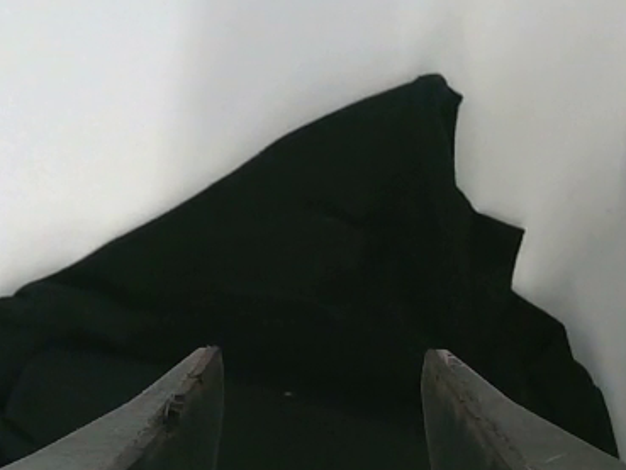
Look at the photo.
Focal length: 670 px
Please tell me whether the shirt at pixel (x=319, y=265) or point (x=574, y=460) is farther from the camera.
Measured from the camera, the farther of the shirt at pixel (x=319, y=265) and point (x=574, y=460) is the shirt at pixel (x=319, y=265).
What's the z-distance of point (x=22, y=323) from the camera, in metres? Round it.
Point (x=22, y=323) appears at a camera distance of 0.34 m.
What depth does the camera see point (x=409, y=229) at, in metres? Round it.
Relative to the camera, point (x=409, y=229) sits at a depth of 0.32 m.
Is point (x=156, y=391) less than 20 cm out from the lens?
Yes
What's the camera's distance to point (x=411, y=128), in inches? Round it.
Point (x=411, y=128) appears at a camera distance of 12 in.
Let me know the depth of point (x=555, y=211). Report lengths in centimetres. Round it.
Point (x=555, y=211) has a depth from the camera of 33 cm.
